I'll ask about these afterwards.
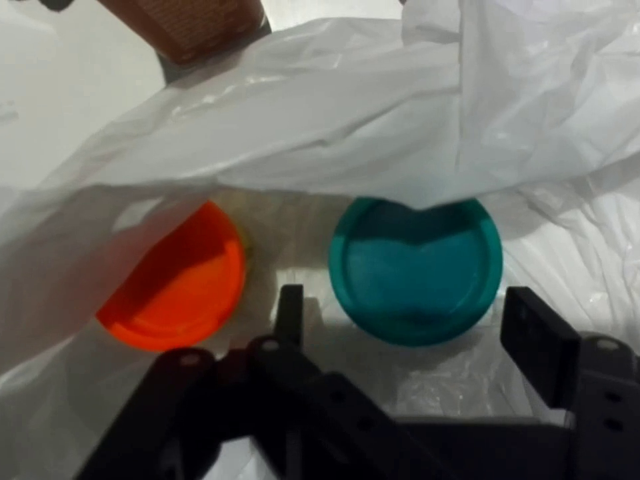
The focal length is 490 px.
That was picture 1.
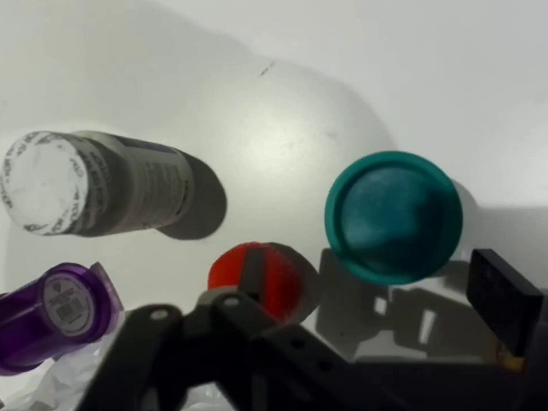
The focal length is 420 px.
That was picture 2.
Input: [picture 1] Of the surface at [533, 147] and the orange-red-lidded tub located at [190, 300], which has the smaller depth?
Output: The surface at [533, 147]
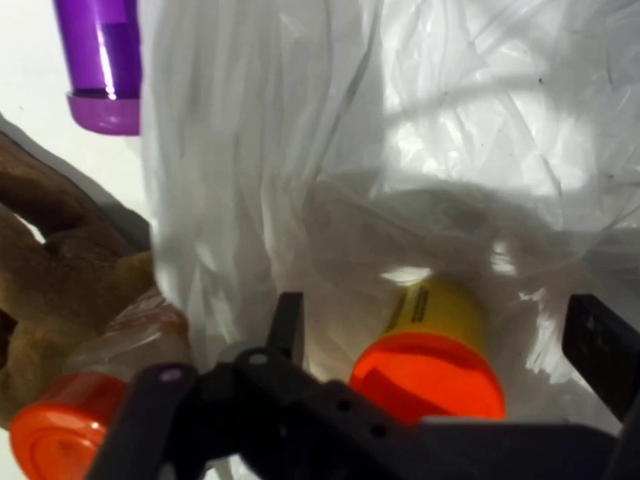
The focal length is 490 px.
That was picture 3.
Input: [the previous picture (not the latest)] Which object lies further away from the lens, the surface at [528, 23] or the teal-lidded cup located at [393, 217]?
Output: The surface at [528, 23]
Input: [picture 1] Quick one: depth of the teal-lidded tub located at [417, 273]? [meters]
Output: Around 0.17 meters
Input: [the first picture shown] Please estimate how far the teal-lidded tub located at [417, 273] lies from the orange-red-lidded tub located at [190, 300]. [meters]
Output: Around 0.08 meters
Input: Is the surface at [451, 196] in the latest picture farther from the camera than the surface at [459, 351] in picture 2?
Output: No
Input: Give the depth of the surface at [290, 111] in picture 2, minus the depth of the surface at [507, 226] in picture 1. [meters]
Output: 0.03 meters
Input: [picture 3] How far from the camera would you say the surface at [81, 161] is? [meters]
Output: Around 0.23 meters
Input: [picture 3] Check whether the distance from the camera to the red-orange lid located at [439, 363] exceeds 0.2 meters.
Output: No
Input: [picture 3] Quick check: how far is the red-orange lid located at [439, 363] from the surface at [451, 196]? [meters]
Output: Around 0.06 meters
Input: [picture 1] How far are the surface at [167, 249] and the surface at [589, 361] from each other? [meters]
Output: Around 0.14 meters
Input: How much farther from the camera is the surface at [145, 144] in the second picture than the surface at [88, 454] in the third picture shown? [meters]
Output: 0.08 meters
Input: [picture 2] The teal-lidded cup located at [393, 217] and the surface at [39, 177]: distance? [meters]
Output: Around 0.13 meters
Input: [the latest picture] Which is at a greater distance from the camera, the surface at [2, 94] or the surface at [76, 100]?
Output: The surface at [2, 94]
